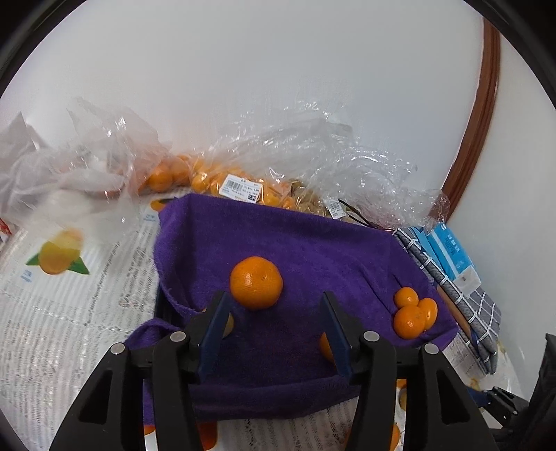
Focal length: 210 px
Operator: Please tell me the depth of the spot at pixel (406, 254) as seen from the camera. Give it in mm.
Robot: ~294 mm
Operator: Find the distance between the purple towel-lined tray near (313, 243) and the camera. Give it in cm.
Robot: ~28.3 cm
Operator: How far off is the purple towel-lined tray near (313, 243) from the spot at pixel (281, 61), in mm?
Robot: ~322 mm
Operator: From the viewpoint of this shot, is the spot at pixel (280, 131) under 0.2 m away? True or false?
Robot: False
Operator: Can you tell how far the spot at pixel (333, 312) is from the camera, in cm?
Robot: ~9.4 cm
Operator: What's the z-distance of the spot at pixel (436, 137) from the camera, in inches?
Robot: ~16.5 in
